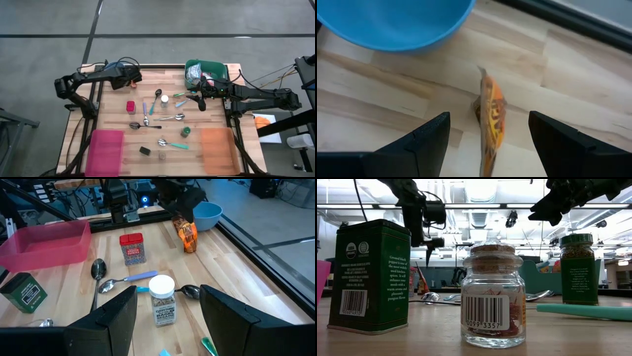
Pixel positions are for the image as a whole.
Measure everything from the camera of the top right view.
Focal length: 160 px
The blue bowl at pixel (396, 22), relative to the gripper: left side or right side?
left
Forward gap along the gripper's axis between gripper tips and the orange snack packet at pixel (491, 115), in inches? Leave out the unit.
0.3
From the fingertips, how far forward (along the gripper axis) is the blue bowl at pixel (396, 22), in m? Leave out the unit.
0.123
